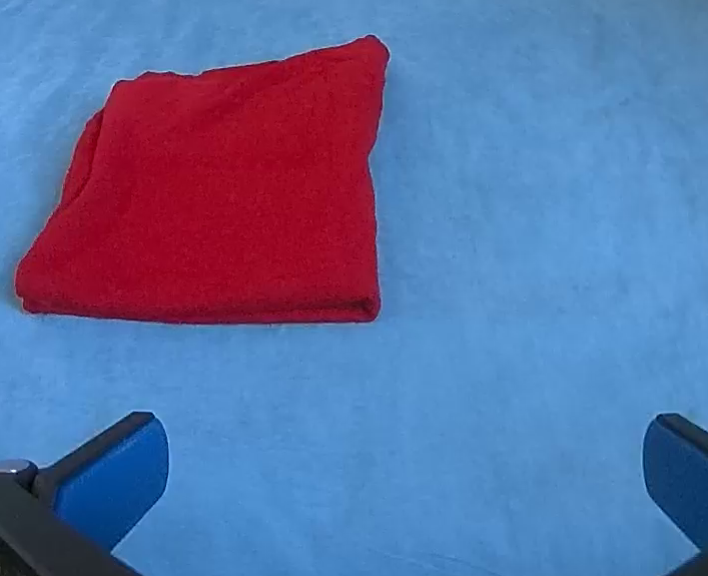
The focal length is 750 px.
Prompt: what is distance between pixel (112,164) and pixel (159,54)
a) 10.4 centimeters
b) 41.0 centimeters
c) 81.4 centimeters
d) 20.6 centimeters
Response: d)

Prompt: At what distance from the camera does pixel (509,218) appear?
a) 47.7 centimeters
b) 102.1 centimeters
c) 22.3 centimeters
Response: a)

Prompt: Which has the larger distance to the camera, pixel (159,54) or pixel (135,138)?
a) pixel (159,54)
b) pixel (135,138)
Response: a)

